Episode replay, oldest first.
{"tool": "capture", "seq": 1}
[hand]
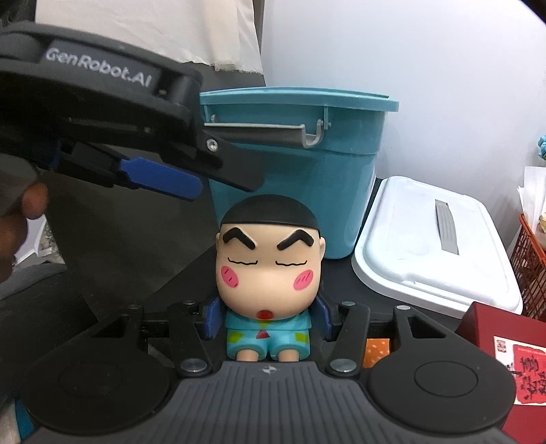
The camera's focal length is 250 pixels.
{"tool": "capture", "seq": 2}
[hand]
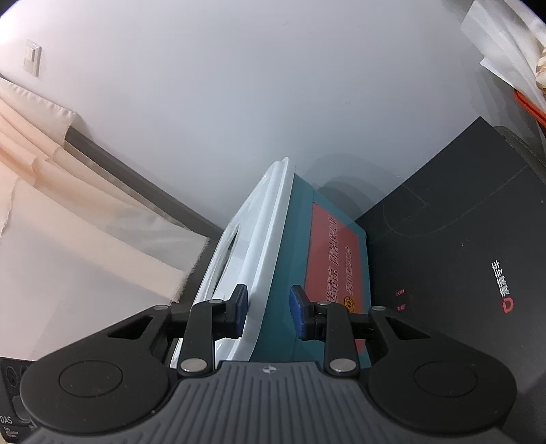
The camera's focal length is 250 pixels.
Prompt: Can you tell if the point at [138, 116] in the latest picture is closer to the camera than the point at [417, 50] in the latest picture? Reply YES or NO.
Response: NO

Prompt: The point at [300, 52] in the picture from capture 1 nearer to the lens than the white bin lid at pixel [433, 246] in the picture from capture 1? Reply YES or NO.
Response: NO

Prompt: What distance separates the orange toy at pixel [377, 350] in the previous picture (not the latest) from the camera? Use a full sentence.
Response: The z-distance from the camera to the orange toy at pixel [377, 350] in the previous picture (not the latest) is 12.2cm.

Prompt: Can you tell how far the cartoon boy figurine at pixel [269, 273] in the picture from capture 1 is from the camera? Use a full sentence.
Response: The cartoon boy figurine at pixel [269, 273] in the picture from capture 1 sits 10.2cm from the camera.

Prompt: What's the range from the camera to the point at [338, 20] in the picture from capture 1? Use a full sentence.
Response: Measured from the camera, the point at [338, 20] in the picture from capture 1 is 33.8cm away.

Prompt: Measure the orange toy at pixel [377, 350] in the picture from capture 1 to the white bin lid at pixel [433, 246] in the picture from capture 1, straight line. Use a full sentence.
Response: In the real scene, the orange toy at pixel [377, 350] in the picture from capture 1 and the white bin lid at pixel [433, 246] in the picture from capture 1 are separated by 15.9cm, point to point.

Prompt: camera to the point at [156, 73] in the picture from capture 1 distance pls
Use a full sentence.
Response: From where the picture was taken, the point at [156, 73] in the picture from capture 1 is about 5.3cm away.

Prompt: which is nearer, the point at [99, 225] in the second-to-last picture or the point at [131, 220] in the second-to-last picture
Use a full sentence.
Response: Depth-wise, of the point at [99, 225] in the second-to-last picture and the point at [131, 220] in the second-to-last picture, the nearer is the point at [99, 225] in the second-to-last picture.

